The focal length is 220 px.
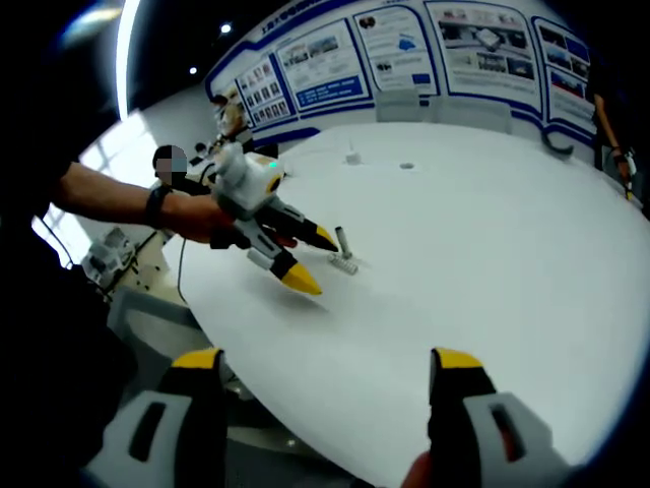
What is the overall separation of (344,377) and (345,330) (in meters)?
0.060

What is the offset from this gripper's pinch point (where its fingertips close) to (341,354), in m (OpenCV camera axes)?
(0.012, 0.057, 0.103)

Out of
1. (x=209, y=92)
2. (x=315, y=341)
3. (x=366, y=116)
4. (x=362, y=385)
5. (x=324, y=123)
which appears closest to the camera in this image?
(x=362, y=385)

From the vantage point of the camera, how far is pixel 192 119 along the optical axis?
3.177 metres

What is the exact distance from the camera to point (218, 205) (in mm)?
233

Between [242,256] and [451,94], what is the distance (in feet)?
7.056

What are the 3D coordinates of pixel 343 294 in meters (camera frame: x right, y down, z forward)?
(0.021, 0.058, 0.290)

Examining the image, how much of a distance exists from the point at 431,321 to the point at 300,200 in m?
0.423

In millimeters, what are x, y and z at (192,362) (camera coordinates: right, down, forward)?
(-71, 58, 84)

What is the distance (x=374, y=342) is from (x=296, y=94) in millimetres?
3076

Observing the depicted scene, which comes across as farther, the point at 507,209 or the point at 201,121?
the point at 201,121

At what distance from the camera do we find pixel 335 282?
0.310 meters

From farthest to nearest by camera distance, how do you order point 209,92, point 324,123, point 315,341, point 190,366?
point 209,92, point 324,123, point 315,341, point 190,366

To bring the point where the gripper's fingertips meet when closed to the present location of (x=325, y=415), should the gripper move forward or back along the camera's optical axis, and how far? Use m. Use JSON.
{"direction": "forward", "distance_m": 0.053}

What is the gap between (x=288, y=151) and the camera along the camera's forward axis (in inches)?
38.63

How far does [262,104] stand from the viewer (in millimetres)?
2697

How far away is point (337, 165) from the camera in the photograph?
0.645m

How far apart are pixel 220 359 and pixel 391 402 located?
17.3 cm

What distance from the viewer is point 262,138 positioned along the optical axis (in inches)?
132.02

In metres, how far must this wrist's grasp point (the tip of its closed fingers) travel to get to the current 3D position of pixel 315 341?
0.136

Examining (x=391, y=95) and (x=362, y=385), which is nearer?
(x=362, y=385)

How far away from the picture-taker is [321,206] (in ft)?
1.566

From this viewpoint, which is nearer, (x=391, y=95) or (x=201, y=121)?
(x=391, y=95)

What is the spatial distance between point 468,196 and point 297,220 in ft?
1.143

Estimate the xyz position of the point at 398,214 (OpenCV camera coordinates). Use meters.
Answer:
(0.133, -0.072, 0.383)

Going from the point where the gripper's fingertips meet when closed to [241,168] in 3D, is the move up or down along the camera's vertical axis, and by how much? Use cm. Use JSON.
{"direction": "up", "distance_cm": 15.0}

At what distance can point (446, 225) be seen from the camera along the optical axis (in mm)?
326
